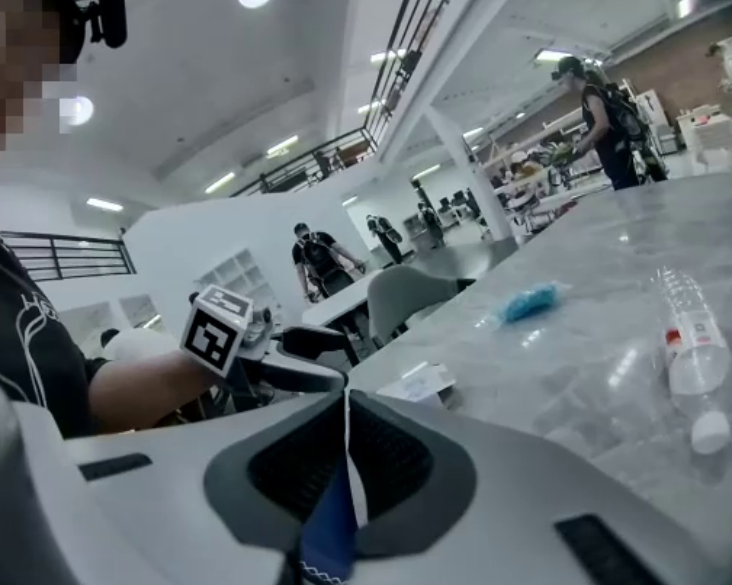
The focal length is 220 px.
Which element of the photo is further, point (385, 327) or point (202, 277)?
point (202, 277)

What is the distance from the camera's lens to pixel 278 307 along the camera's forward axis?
131.11 inches

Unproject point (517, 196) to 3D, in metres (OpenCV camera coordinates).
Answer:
(2.059, -1.264, 2.517)

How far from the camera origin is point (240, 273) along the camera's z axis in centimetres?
313.4

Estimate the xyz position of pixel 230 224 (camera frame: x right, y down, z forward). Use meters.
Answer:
(-2.195, -1.107, 3.091)

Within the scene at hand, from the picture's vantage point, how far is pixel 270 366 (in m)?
0.208

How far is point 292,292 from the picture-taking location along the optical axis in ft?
11.093

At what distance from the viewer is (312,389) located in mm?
219

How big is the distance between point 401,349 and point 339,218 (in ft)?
11.365

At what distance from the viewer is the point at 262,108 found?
14.553 feet

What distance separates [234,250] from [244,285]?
0.594 m

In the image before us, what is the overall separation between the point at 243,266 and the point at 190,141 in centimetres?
454.6

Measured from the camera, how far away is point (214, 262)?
3048mm

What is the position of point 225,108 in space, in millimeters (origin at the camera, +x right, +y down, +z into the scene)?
(-3394, -4576, 3793)

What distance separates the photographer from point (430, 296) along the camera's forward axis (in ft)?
3.460

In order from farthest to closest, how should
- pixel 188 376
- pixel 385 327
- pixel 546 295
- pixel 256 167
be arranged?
pixel 256 167 → pixel 385 327 → pixel 546 295 → pixel 188 376

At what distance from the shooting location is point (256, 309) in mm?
252

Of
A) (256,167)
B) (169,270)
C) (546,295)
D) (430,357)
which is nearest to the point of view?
(546,295)

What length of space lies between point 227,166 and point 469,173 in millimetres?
7170

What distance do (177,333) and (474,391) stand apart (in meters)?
4.370

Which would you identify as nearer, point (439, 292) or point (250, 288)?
point (439, 292)

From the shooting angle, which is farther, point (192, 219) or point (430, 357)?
point (192, 219)

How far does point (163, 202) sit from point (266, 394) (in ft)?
25.455
